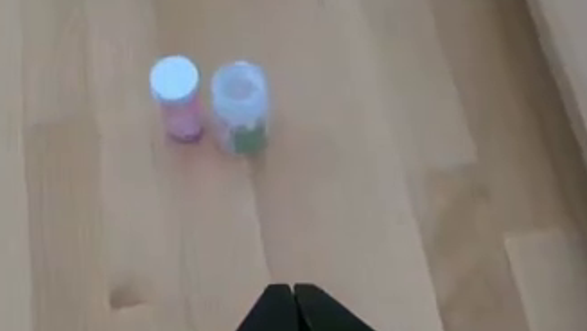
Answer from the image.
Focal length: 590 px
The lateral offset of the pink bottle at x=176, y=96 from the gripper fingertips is 4.2 cm left.
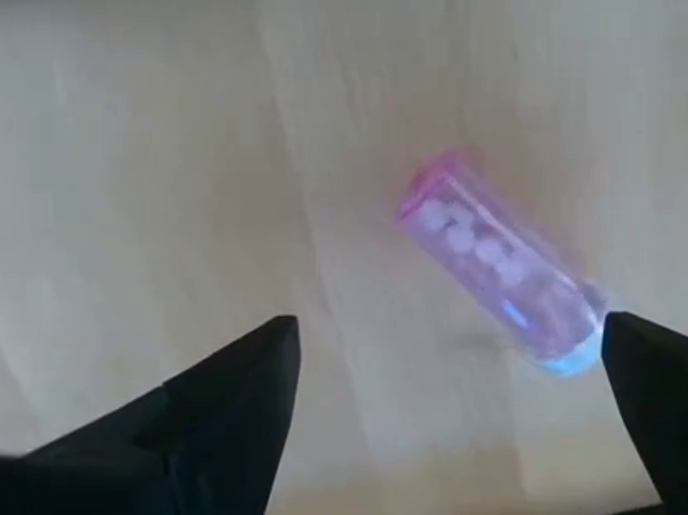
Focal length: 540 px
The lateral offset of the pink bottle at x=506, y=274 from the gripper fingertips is 2.0 cm right.
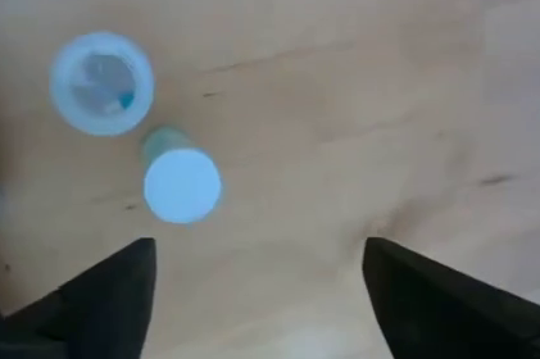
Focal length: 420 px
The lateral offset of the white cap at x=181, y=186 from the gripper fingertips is 2.2 cm left.
